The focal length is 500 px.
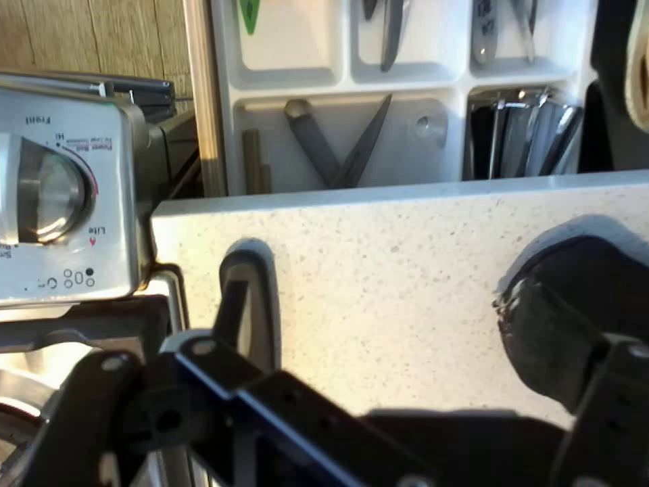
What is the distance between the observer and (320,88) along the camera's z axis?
1.256ft

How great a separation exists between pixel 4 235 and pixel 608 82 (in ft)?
1.420

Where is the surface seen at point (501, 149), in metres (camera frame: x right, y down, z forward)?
(0.150, -0.080, 0.436)

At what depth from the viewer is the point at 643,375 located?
0.109 meters

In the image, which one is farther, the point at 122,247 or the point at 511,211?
the point at 511,211

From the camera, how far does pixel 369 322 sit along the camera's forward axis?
1.073 feet

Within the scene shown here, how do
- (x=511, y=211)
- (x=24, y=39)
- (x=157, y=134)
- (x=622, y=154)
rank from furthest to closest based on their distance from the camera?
(x=24, y=39) > (x=622, y=154) > (x=157, y=134) > (x=511, y=211)

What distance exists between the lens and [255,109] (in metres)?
0.410

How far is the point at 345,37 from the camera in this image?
0.380 metres

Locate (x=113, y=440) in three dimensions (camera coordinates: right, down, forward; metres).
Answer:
(-0.037, 0.035, 0.085)

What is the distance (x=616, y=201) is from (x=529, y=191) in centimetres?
5.7

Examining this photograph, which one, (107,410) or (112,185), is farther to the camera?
(112,185)

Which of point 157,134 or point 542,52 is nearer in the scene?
point 157,134

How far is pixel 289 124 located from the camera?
0.419 meters

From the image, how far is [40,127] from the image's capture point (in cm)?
25.8

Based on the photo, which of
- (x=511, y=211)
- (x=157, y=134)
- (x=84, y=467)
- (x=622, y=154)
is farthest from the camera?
(x=622, y=154)

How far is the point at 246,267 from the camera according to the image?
0.282 meters

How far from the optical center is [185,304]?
0.999 feet

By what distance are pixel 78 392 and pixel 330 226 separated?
0.712 ft

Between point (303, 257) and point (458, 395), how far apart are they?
0.153m

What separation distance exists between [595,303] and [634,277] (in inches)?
1.23

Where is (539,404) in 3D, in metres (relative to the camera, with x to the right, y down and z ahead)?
(0.152, 0.114, 0.364)

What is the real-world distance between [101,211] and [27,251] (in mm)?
45
